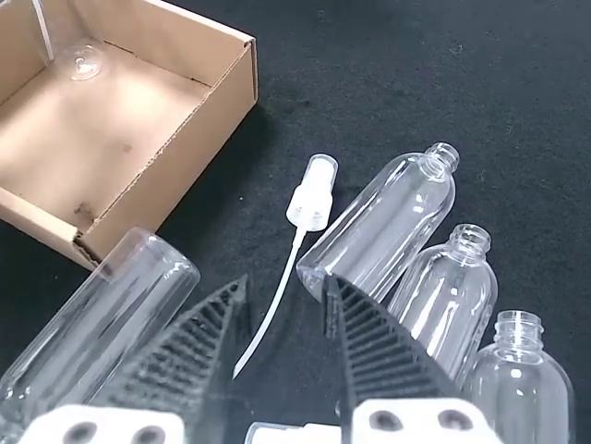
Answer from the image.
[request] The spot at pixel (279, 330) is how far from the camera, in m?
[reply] 0.205 m
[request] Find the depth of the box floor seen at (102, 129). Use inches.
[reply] 10.3 in
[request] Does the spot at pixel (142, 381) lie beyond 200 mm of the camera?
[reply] no
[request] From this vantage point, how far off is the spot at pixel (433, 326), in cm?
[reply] 17.7 cm
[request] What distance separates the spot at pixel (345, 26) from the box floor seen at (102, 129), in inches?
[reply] 7.2 in
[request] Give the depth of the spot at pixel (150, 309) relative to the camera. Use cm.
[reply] 18.2 cm
